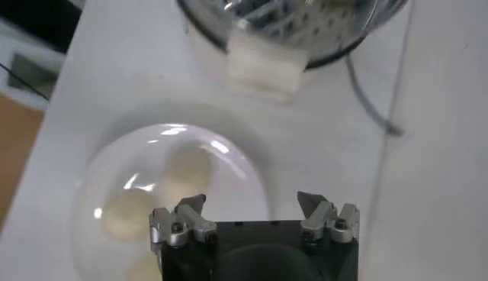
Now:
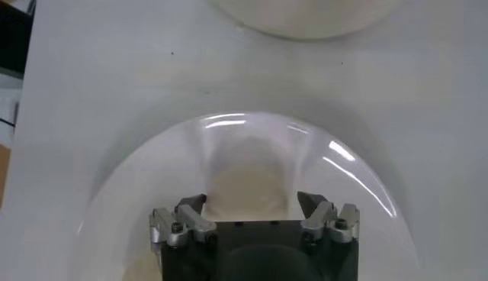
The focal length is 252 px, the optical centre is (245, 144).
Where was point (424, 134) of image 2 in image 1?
[300, 163]
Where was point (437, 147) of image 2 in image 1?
[305, 172]
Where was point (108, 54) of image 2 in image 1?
[120, 67]
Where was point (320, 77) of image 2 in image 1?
[249, 114]
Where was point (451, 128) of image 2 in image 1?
[316, 163]
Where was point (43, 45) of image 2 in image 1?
[77, 49]
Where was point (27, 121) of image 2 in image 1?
[57, 97]
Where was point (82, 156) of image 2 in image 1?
[90, 128]
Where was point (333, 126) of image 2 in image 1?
[249, 146]
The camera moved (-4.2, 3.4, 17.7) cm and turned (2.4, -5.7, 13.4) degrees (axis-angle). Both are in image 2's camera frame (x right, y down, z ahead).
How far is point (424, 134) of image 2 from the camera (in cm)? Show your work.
Same point in image 1: (300, 163)
Lens distortion: small
Corrected for the turn = (300, 163) rotated by (-2.4, 5.7, -13.4) degrees = (331, 158)
Parallax in x = 331 − 424 = -93 px
Pixels from centre = 331 − 245 = 86 px
Depth = (focal length × move right − pixels from centre × move ahead) / parallax = (252 × (-4.2) − 86 × 17.7) / (-93) = (-1058.4 − 1522.2) / (-93) = -2580.6 / (-93) = 27.7 cm
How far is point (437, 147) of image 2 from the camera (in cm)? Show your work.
Same point in image 1: (305, 172)
Lens distortion: small
Corrected for the turn = (305, 172) rotated by (-2.4, 5.7, -13.4) degrees = (339, 165)
Parallax in x = 339 − 437 = -98 px
Pixels from centre = 339 − 245 = 94 px
Depth = (focal length × move right − pixels from centre × move ahead) / parallax = (252 × (-4.2) − 94 × 17.7) / (-98) = (-1058.4 − 1663.8) / (-98) = -2722.2 / (-98) = 27.8 cm
